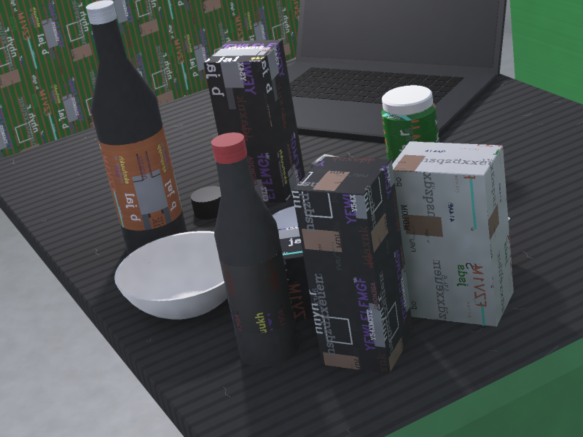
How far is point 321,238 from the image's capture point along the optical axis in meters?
0.997

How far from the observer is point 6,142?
394.4 cm

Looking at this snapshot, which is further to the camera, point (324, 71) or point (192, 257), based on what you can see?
point (324, 71)

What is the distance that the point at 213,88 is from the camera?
52.97 inches

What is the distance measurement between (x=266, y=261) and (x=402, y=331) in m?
0.151

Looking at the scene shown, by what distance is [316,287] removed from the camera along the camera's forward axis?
1027mm

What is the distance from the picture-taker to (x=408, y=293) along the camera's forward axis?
1.075 metres

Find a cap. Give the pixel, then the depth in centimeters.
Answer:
[206,202], 137.2 centimeters

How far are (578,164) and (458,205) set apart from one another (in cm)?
38.3

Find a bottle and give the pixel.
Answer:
(251,261)

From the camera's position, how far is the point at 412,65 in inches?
66.85

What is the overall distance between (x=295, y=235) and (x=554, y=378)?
555 mm

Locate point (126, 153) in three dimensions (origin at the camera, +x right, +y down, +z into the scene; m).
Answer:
(-0.186, -0.073, 1.250)

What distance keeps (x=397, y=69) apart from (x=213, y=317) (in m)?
0.670

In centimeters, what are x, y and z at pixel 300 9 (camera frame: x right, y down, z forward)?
(1.5, -33.9, 179.9)

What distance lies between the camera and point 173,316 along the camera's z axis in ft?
3.794

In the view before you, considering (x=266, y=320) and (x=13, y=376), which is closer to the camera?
(x=266, y=320)

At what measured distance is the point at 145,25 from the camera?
4.145m

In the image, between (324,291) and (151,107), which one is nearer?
(324,291)
